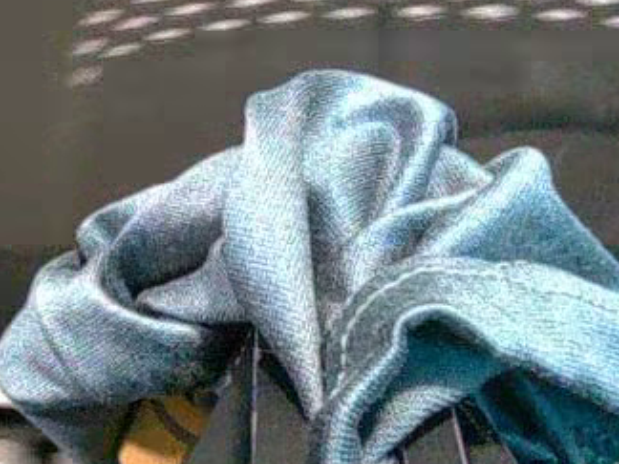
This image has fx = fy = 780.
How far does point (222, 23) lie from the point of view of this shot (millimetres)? 242 millimetres.
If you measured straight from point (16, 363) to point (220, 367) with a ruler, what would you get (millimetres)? 37 millimetres.
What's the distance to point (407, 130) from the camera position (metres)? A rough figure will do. 0.11 metres.
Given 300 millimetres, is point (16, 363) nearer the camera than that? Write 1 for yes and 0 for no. 1
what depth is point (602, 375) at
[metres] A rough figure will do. 0.09 metres.
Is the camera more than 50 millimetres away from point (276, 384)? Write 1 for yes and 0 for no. 1
